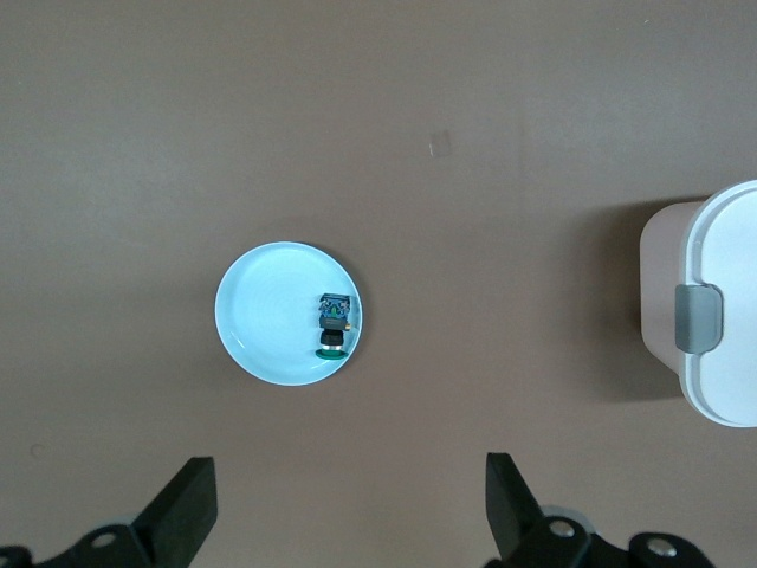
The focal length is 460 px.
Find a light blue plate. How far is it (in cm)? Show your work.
Location: (269, 295)
Edge pixels: (215, 313), (361, 313)
Size in the image = 361 - 215 = 146 px
Physical size ≈ 18.3 cm
Distance = focal length * physical size / size in the image = 460 * 18.3 / 146 = 57.7 cm
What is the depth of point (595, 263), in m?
0.563
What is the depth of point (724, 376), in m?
0.427
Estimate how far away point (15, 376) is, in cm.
61.7
